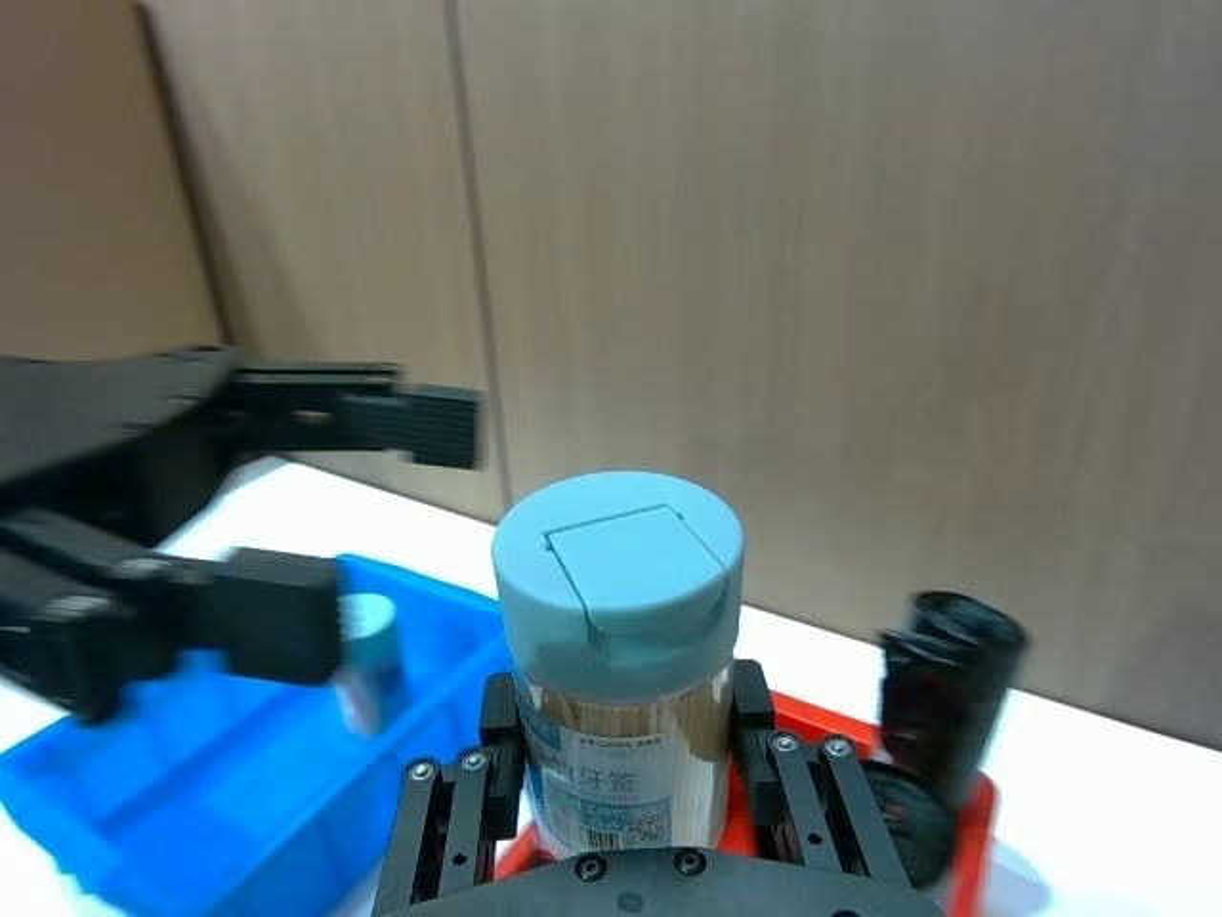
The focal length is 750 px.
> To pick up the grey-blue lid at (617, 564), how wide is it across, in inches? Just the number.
1.6
